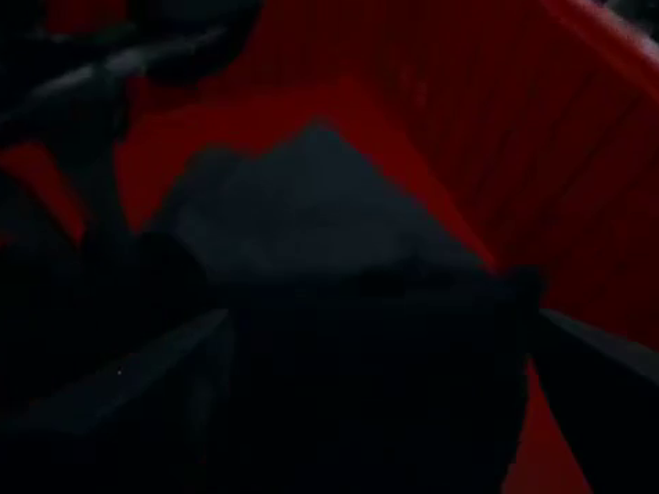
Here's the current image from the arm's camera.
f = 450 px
I wonder if point x=204, y=370 is further away from the camera than point x=51, y=251.
a) Yes b) No
=> b
Between point x=218, y=251 and point x=93, y=186, which is further from where the shot was taken?
a) point x=93, y=186 b) point x=218, y=251
=> b
is point x=363, y=211 closer than 20 centimeters to the camera
a) No b) Yes
=> a
So how far away from us is point x=32, y=211 in this picture?
a) 9.2 centimeters b) 15.4 centimeters c) 43.8 centimeters d) 26.0 centimeters
=> b
